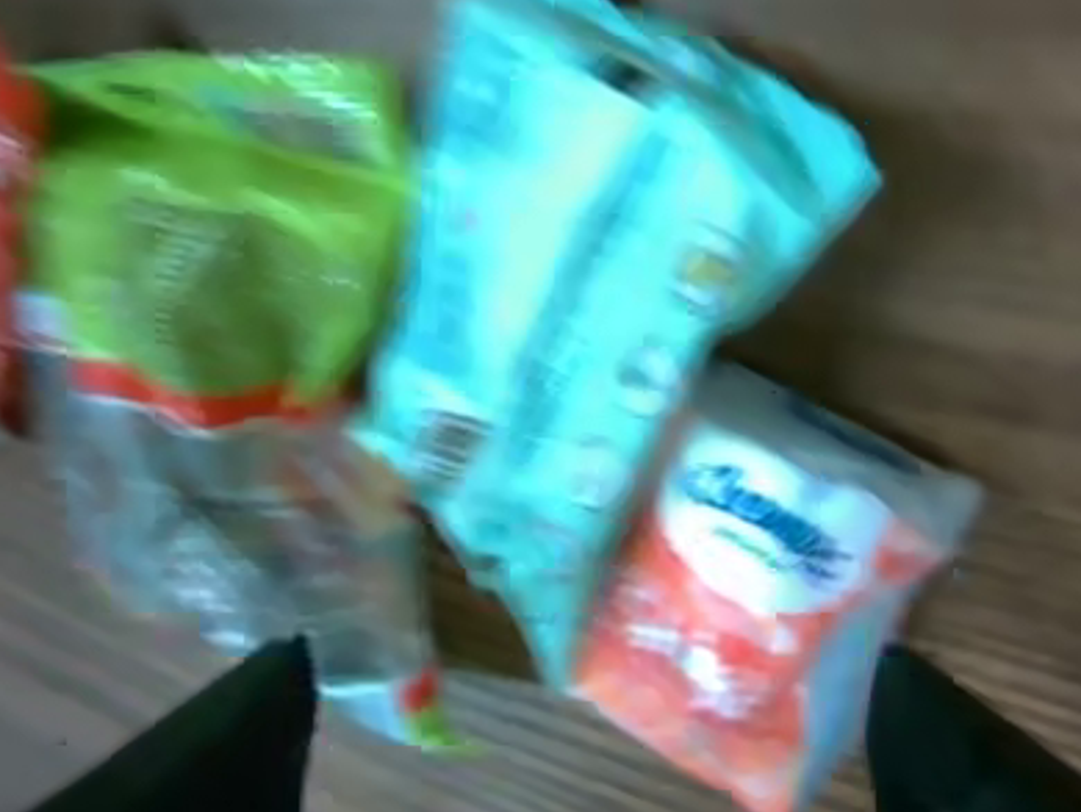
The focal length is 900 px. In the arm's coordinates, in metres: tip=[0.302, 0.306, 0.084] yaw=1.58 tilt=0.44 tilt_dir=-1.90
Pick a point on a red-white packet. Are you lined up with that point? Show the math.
Red-white packet: at (780, 583)
Spot straight below the gripper: (739, 476)
Gap right in the image ≈ 0.008 m
Gap up in the image ≈ -0.016 m
Image right, in the arm's axes = (cos(yaw), sin(yaw)) = (cos(1.58), sin(1.58)) = (-0.009, 1.000)
Image up, in the arm's axes = (-sin(yaw), cos(yaw)) = (-1.000, -0.009)
Move = gap right * image right + gap up * image up = 0.008 * (-0.009, 1.000) + (-0.016) * (-1.000, -0.009) = (0.016, 0.008) m
Goal = tip + move = (0.302, 0.306) + (0.016, 0.008) = (0.318, 0.314) m
Length of the move = sqrt(0.016^2 + 0.008^2) = 0.018 m
Lined up (within 0.02 m)? 0.018 < 0.02, so yes
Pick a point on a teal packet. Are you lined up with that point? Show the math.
Teal packet: at (600, 275)
Spot straight below the gripper: (739, 476)
Gap right in the image ≈ -0.022 m
Gap up in the image ≈ 0.033 m
Image right, in the arm's axes = (cos(yaw), sin(yaw)) = (cos(1.58), sin(1.58)) = (-0.009, 1.000)
Image up, in the arm's axes = (-sin(yaw), cos(yaw)) = (-1.000, -0.009)
Move = gap right * image right + gap up * image up = -0.022 * (-0.009, 1.000) + 0.033 * (-1.000, -0.009) = (-0.033, -0.022) m
Goal = tip + move = (0.302, 0.306) + (-0.033, -0.022) = (0.269, 0.284) m
Length of the move = sqrt((-0.033)^2 + (-0.022)^2) = 0.040 m
Lined up (within 0.02 m)? 0.040 >= 0.02, so no
